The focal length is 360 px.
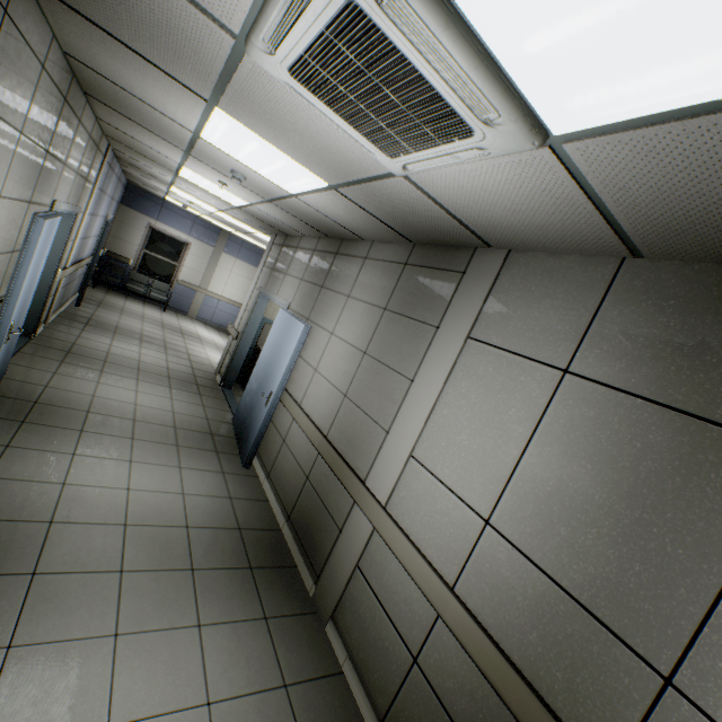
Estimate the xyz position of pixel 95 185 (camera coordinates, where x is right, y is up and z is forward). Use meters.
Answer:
(-4.39, 2.90, 5.96)

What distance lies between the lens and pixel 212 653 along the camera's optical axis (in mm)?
2371

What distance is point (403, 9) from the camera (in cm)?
104

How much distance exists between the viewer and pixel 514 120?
4.24ft

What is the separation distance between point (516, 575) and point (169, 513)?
3.02 m

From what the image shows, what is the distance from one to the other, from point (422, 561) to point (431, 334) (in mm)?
1672

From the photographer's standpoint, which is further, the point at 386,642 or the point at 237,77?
the point at 386,642

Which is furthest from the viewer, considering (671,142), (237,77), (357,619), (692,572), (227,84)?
(357,619)

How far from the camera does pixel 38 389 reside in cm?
440

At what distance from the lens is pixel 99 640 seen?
7.10 feet

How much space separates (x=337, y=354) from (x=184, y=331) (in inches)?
320

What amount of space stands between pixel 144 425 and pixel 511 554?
4514mm

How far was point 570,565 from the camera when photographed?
1.77 m

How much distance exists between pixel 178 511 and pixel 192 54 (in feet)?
11.6

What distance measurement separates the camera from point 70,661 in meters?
2.00

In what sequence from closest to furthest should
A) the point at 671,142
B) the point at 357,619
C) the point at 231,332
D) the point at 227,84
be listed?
the point at 671,142 → the point at 227,84 → the point at 357,619 → the point at 231,332

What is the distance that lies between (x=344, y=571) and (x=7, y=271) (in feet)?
13.6

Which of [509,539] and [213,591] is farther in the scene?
[213,591]

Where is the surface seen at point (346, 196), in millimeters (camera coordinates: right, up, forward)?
(-122, 1420, 3123)

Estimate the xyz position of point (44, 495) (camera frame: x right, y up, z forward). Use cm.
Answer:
(-261, -111, 297)

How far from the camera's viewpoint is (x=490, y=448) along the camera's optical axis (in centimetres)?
229

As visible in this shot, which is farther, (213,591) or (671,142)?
(213,591)

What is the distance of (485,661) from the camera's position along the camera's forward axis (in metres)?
1.89
